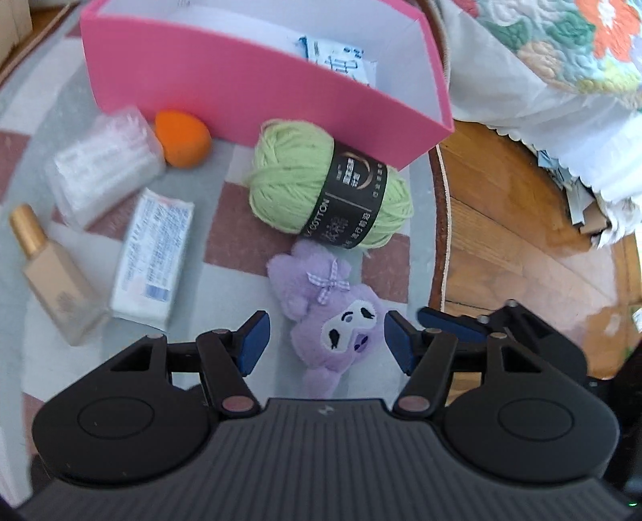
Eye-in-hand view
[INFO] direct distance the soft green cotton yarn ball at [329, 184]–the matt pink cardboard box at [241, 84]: 3.6 inches.
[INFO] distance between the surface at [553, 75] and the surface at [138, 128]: 18.8 inches.
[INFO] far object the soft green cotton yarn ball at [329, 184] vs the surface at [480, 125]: The surface at [480, 125].
